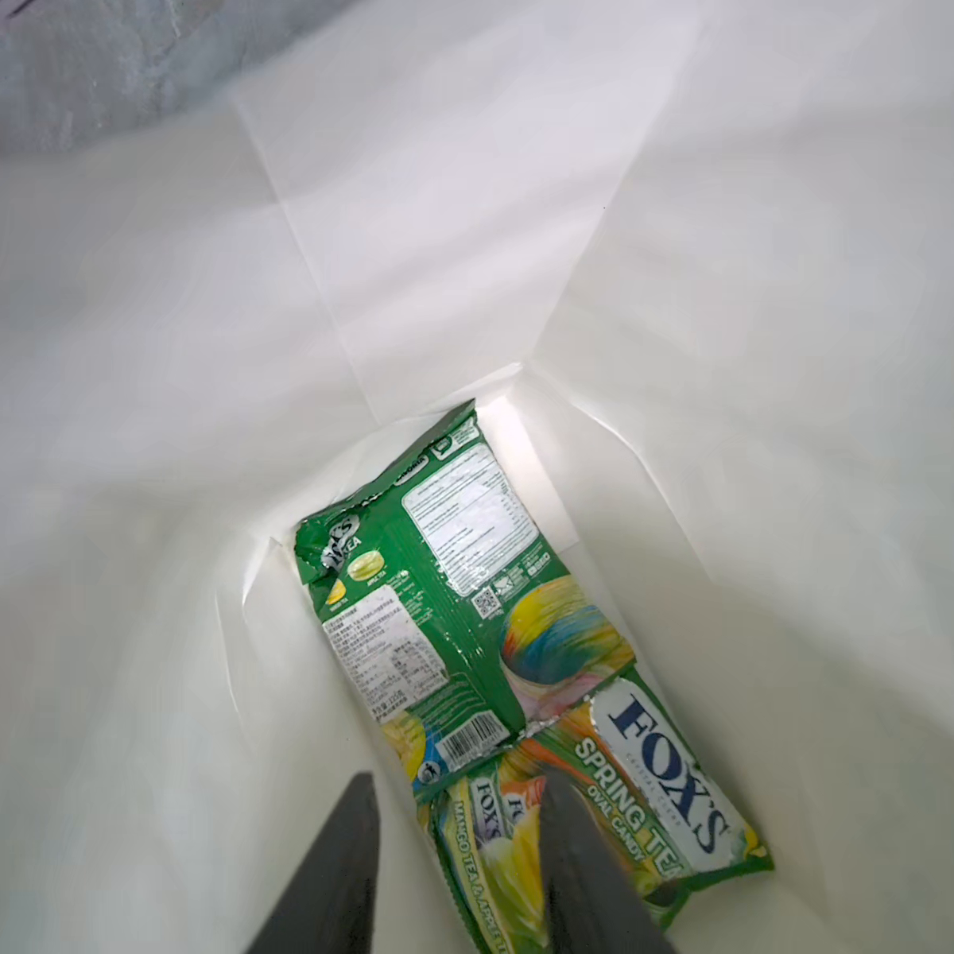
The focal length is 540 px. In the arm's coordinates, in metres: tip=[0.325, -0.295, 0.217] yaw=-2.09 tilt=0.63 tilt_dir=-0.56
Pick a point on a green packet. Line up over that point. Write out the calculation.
Green packet: at (470, 637)
Where the gripper would land: (439, 659)
Offset right in the image ≈ 0.016 m
Offset up in the image ≈ 0.010 m
Image right, in the arm's axes = (cos(yaw), sin(yaw)) = (cos(-2.09), sin(-2.09)) = (-0.496, -0.868)
Image up, in the arm's axes = (-sin(yaw), cos(yaw)) = (0.868, -0.496)
Move = offset right × image right + offset up × image up = 0.016 × (-0.496, -0.868) + 0.010 × (0.868, -0.496) = (0.001, -0.019) m
Target = tip + move = (0.325, -0.295) + (0.001, -0.019) = (0.326, -0.314) m
Length of the move = √(0.001² + (-0.019)²) = 0.019 m
Lined up before the move (within 0.02 m)? 0.019 < 0.02, so yes
